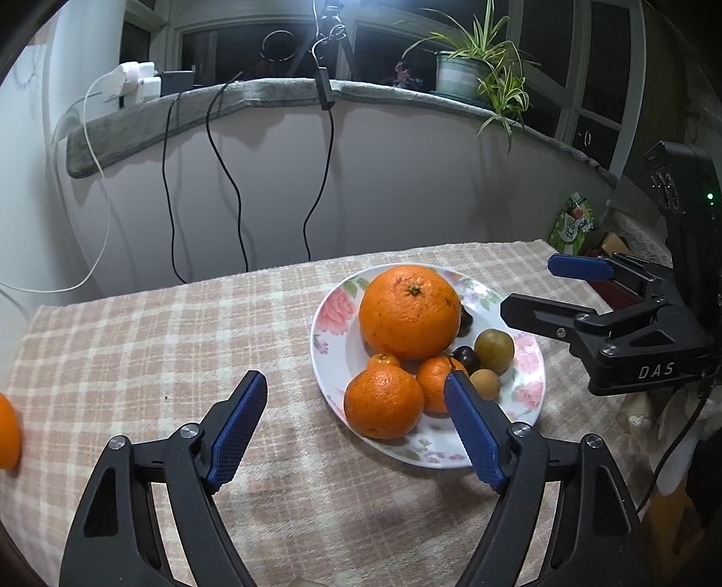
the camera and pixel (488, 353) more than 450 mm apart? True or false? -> False.
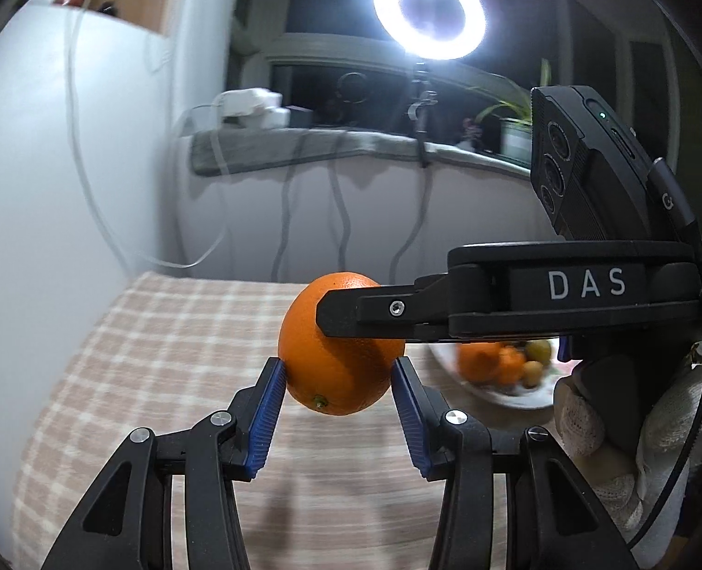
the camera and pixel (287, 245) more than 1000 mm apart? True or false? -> False.
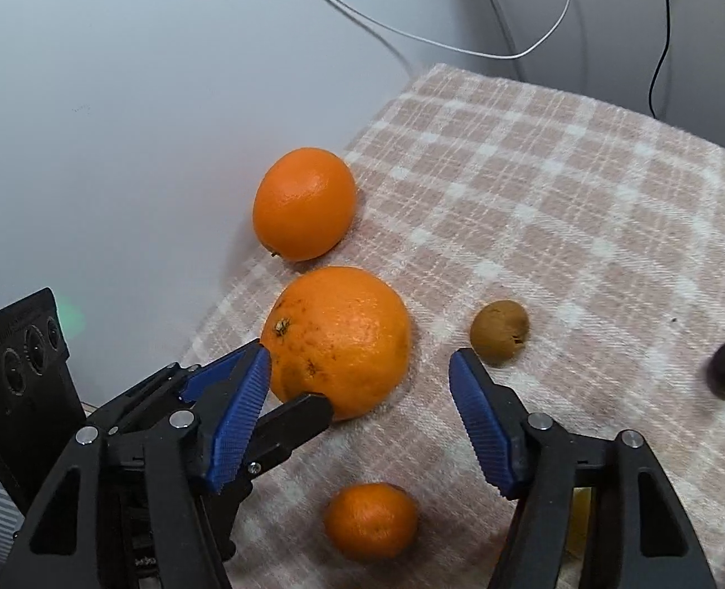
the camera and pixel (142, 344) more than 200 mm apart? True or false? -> True.
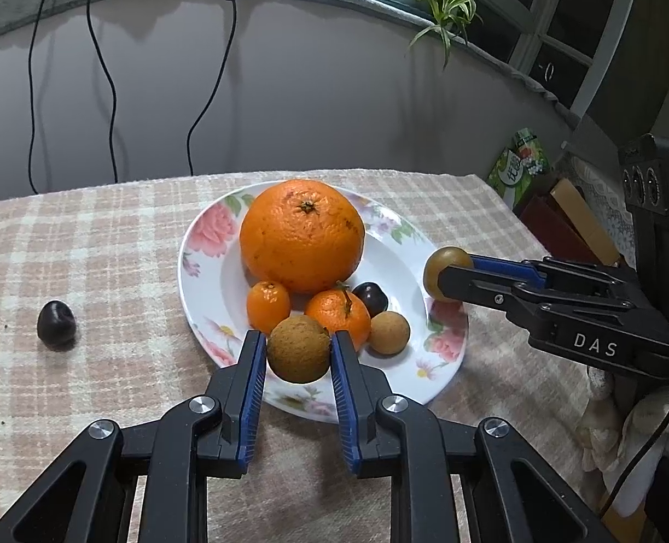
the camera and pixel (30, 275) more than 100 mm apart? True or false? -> True.
